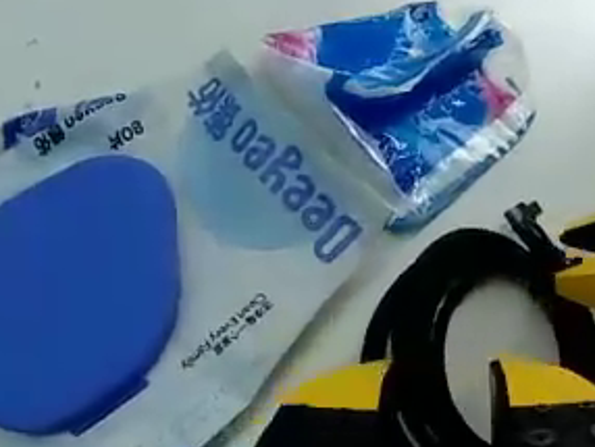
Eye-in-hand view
Operator: How far does the camera sit from the surface at (240,308), in meters? Just the number.
Robot: 0.130
Operator: Could you estimate how far the surface at (467,113) is from the camera, in meters? Just the number.
Robot: 0.205
Operator: Guess how far the surface at (154,177) is from the lens. Give it in meters. Just the number.
Robot: 0.146
Operator: What distance separates the surface at (406,248) from the camera, in meters? Just the number.
Robot: 0.170
Operator: what is distance of the surface at (410,271) to the camera
Give it in meters. Just the number.
Robot: 0.153
